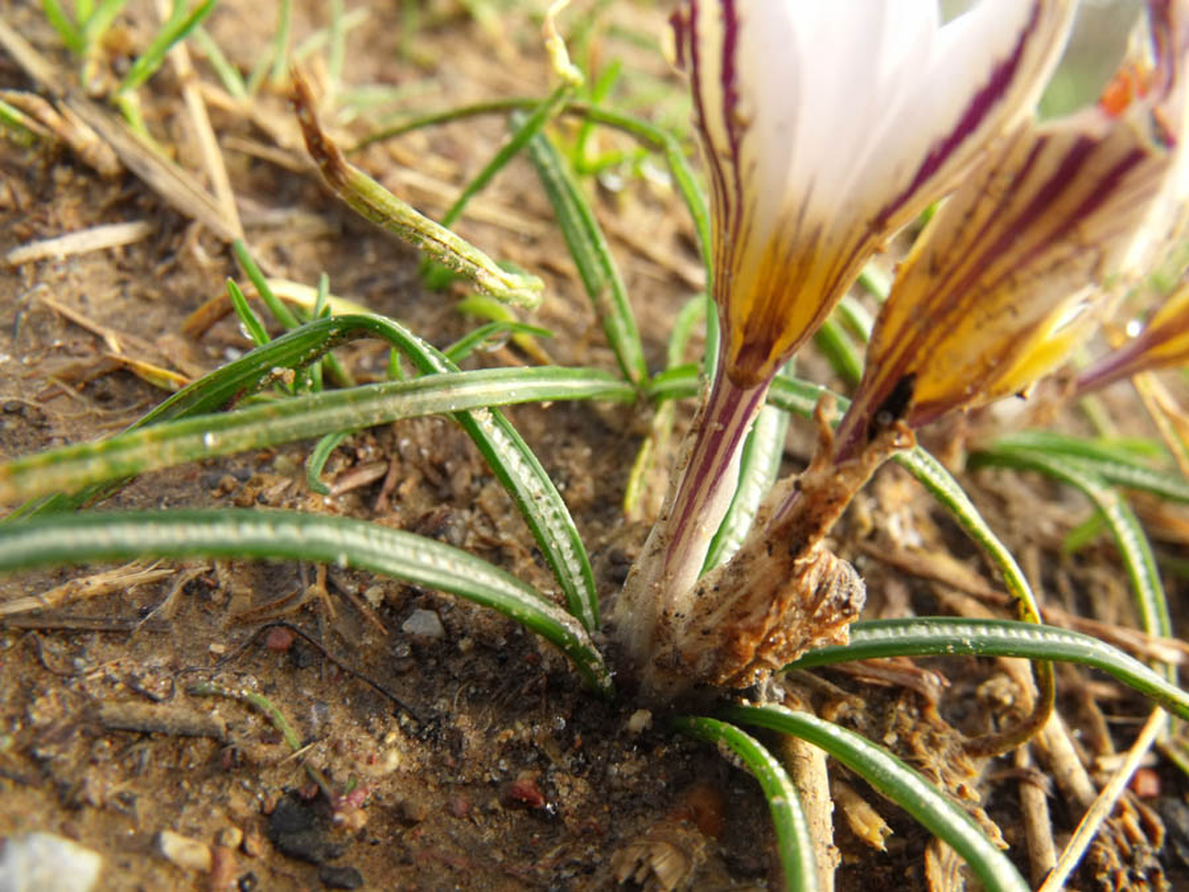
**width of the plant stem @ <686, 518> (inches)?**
roughly 0.2 in

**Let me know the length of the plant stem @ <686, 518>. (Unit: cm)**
roughly 2.3 cm

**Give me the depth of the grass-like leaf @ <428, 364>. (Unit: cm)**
roughly 10.3 cm

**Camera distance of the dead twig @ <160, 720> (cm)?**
roughly 9.5 cm

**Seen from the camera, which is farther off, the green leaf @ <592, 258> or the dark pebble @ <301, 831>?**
the green leaf

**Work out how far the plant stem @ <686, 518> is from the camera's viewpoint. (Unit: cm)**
roughly 9.7 cm

